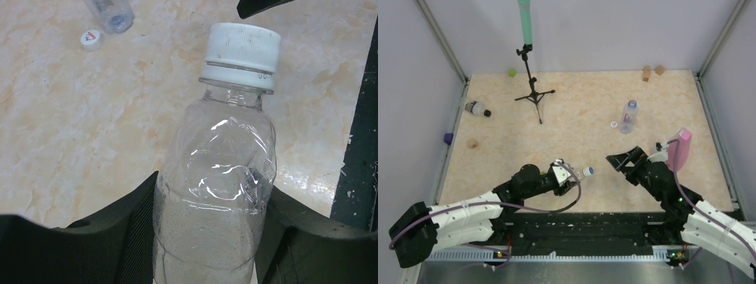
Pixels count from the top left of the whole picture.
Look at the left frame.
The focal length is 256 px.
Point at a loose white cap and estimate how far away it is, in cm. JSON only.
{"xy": [91, 39], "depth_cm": 37.7}
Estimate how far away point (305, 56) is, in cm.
31.9
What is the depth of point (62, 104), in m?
0.348
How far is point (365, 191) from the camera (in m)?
0.257
